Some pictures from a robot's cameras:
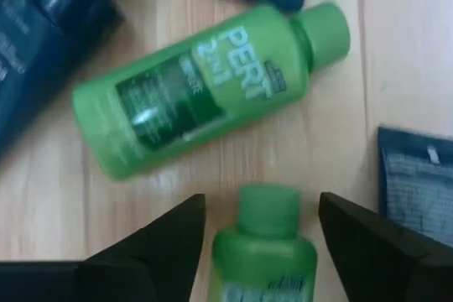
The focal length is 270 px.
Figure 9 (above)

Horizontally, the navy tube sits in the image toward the right.
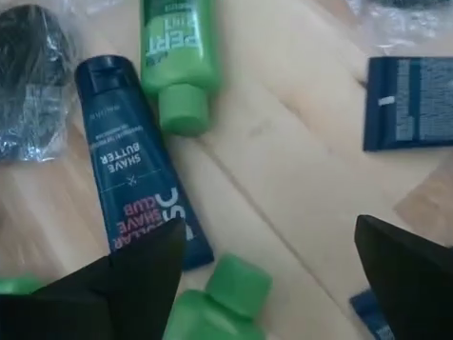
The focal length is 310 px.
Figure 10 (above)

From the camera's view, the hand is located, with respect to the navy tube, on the right.
